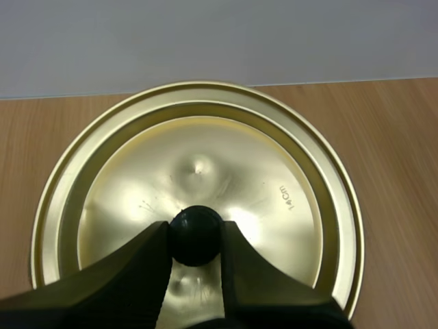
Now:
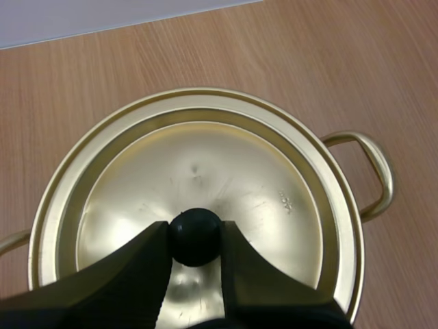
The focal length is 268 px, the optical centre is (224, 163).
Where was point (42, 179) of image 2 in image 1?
hidden
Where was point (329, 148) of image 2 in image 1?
hidden
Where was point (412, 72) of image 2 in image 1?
[347, 151]
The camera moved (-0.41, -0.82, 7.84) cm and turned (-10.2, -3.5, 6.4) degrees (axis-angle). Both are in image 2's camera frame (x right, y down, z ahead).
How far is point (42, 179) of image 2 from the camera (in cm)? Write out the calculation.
In image 1: hidden, so can't triangulate
Depth by eye ≈ 22.3 cm
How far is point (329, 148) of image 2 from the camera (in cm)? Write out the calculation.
In image 1: hidden, so can't triangulate
Depth by eye ≈ 23.8 cm
